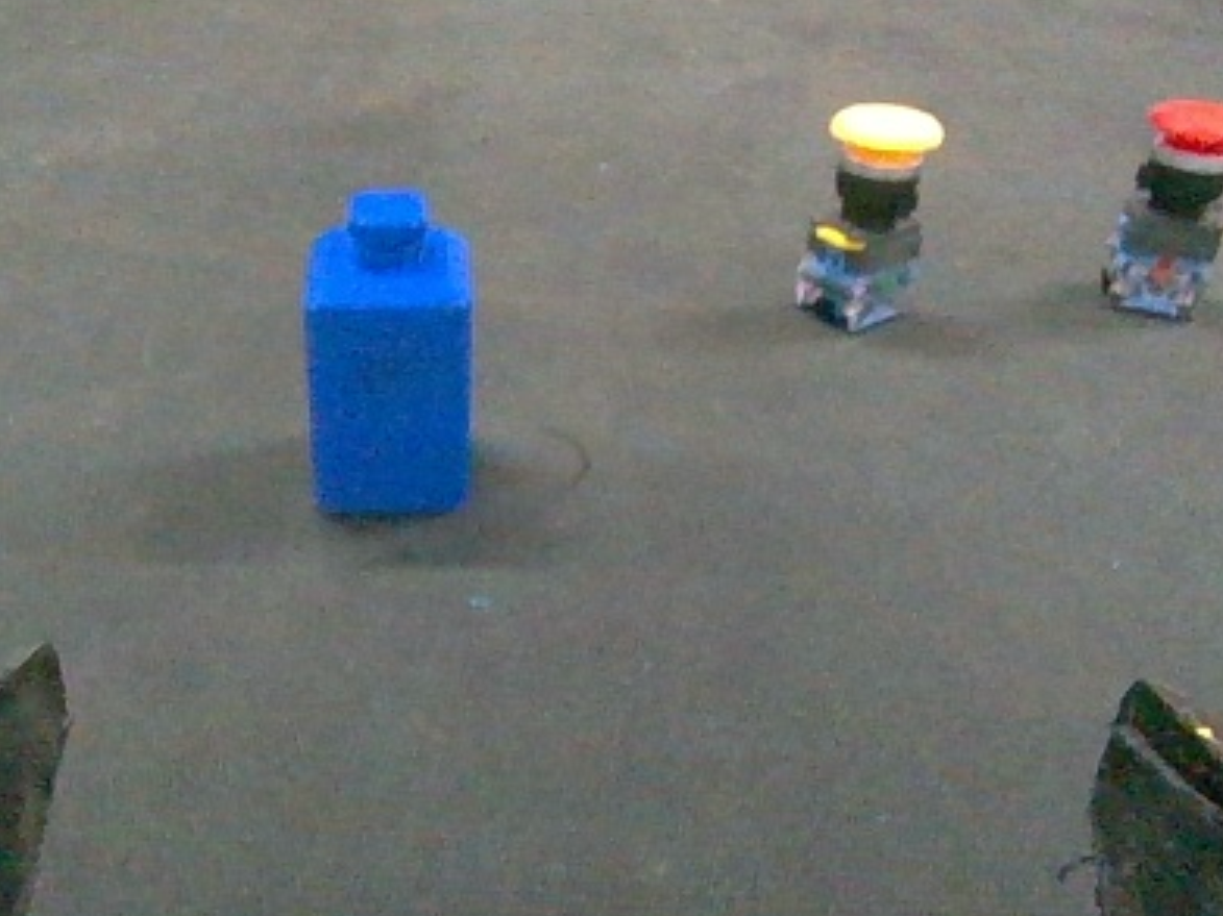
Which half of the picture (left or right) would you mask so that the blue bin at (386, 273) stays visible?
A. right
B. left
A. right
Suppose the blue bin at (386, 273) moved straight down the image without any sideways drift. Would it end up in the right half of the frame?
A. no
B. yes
A. no
